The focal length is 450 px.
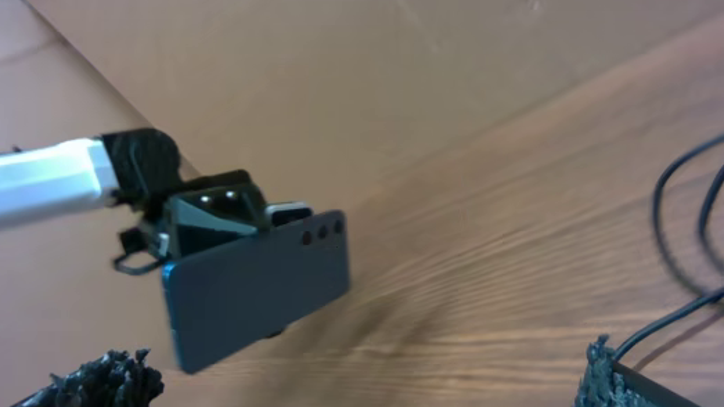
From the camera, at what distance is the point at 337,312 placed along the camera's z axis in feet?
1.84

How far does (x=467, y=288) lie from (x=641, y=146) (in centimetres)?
19.8

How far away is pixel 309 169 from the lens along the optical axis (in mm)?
900

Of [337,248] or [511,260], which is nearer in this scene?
[337,248]

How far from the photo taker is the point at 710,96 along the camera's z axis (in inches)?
14.86

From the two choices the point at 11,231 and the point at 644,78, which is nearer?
the point at 644,78

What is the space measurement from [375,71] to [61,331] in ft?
2.56

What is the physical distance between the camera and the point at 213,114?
3.028 ft

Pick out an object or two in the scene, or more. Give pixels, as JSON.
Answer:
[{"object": "black cable", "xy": [705, 224]}]

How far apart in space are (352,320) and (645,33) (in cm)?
46.6

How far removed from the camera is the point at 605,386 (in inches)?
3.32

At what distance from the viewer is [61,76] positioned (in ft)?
3.41

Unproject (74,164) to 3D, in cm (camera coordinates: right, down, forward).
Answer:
(-24.7, -3.4, 38.5)

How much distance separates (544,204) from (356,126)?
0.42 meters

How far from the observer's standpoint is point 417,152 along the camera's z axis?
75.3 centimetres

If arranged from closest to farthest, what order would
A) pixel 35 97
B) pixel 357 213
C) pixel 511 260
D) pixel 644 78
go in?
pixel 511 260, pixel 644 78, pixel 357 213, pixel 35 97

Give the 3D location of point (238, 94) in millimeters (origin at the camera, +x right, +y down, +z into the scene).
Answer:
(-233, -205, 855)

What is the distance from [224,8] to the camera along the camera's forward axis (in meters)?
0.74
